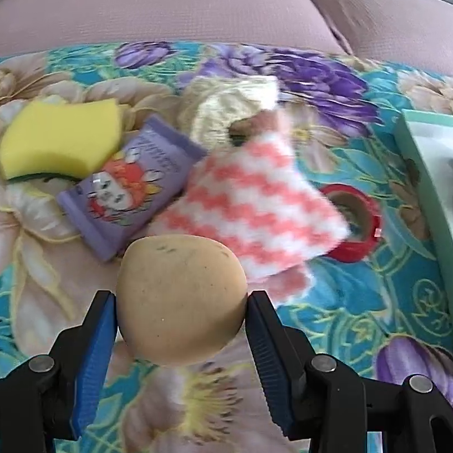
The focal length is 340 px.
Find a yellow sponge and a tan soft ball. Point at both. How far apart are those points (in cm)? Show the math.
Yellow sponge: pixel (61, 140), depth ≈ 24.6 cm
Tan soft ball: pixel (183, 299), depth ≈ 11.0 cm
Difference across the image ≈ 12.4 cm
Depth difference = 24.6 − 11.0 = 13.6 cm
Distance = √(difference across the image² + depth difference²) = √(12.4² + 13.6²) = 18.4 cm
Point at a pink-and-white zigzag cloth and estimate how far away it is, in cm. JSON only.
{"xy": [249, 214], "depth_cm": 16.8}
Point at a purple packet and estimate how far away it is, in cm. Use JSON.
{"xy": [133, 187], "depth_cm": 22.8}
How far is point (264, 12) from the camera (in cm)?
43.0
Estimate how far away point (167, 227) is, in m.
0.184
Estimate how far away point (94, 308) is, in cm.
10.5
